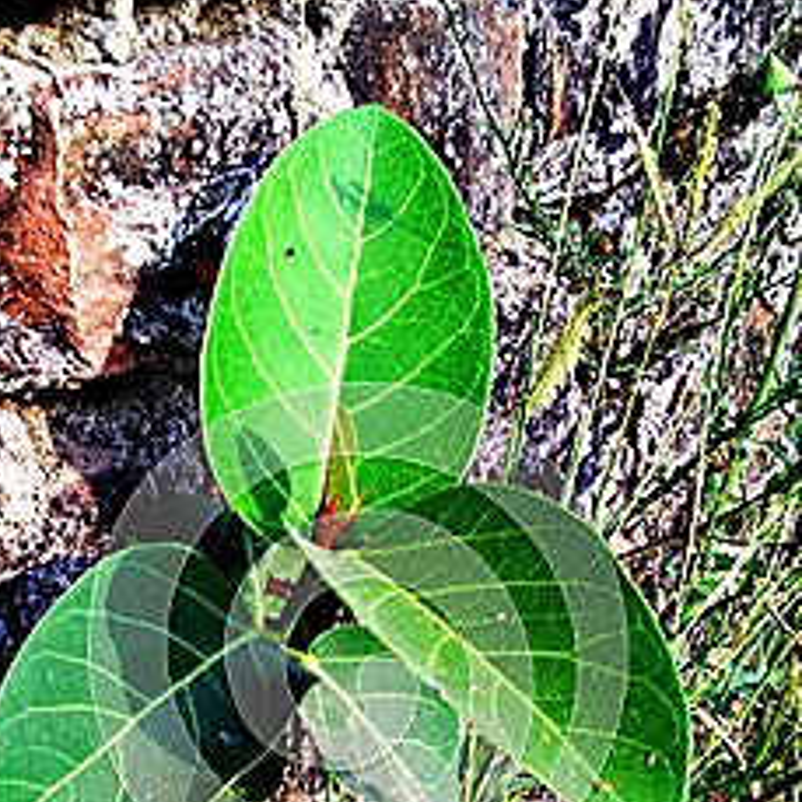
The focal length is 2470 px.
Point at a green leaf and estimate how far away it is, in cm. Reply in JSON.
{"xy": [344, 323], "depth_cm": 69.7}
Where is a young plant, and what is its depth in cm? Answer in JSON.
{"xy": [341, 527], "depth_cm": 70.9}
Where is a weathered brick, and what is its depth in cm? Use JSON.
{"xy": [106, 201], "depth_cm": 66.7}
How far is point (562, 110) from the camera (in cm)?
83.0
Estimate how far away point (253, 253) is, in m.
0.676
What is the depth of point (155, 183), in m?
0.678
